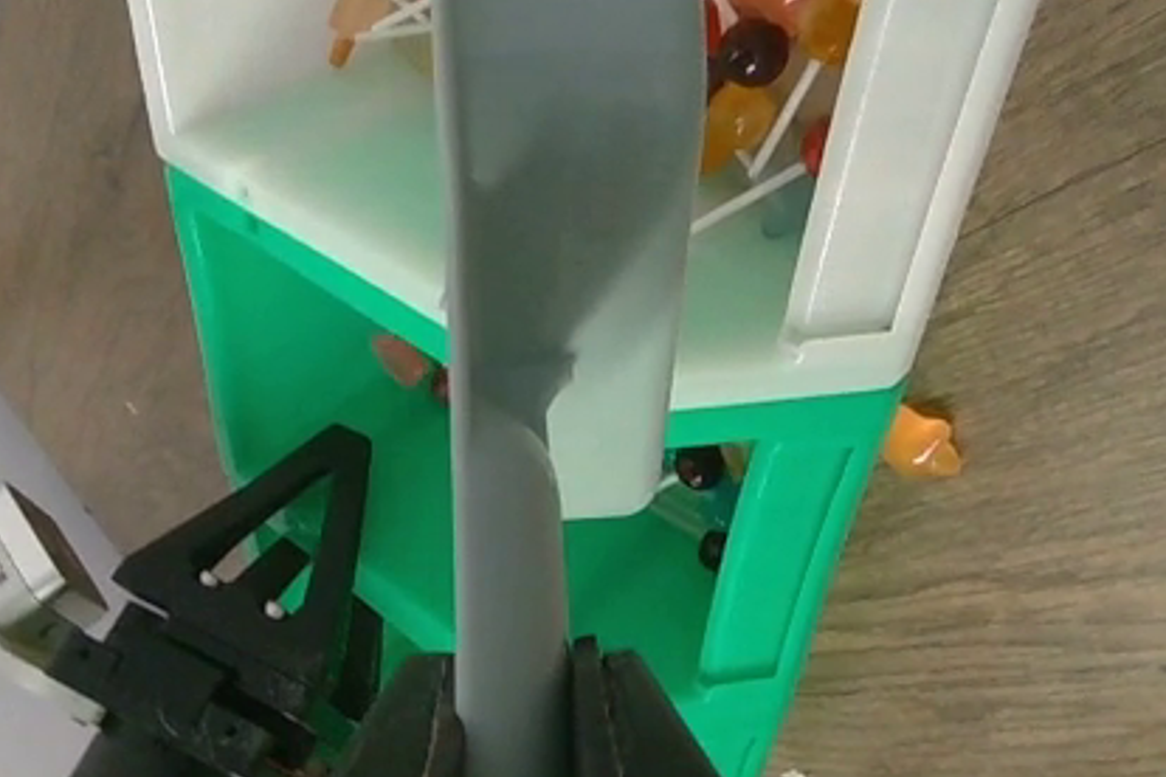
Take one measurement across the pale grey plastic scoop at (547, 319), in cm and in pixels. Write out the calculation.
Actual size: about 2.4 cm
Edges: (450, 322), (673, 316)
Apparent size = sqrt((673 - 450)^2 + (322 - 316)^2) = 223 px
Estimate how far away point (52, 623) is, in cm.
31.9
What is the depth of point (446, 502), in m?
0.337
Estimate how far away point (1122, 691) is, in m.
0.264
